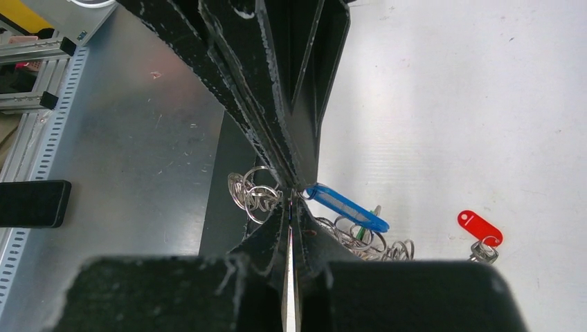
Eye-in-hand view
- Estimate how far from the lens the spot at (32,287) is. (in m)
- 0.463 m
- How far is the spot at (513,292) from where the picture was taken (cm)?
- 30.5 cm
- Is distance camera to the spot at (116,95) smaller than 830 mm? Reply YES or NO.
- YES
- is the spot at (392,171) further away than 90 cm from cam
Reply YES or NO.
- NO
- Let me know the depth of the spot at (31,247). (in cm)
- 48.7 cm
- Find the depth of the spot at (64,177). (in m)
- 0.514 m
